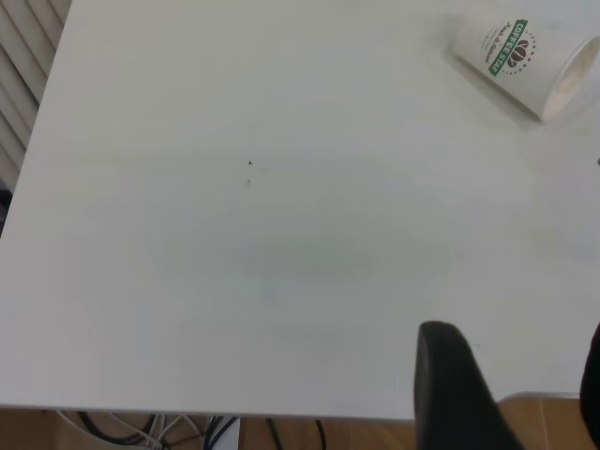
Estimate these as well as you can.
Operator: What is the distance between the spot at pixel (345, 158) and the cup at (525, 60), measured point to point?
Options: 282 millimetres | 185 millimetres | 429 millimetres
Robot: 185 millimetres
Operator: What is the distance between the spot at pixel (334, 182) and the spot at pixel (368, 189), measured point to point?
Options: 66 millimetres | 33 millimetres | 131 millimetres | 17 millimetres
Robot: 33 millimetres
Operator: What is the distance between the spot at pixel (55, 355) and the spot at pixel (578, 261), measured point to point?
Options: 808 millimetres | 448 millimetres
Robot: 448 millimetres
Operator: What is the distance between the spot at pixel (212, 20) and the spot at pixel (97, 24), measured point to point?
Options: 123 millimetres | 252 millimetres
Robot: 123 millimetres
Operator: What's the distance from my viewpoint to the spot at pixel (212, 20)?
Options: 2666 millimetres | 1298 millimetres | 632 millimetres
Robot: 632 millimetres
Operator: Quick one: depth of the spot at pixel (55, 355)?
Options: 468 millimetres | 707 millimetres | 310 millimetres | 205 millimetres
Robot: 468 millimetres
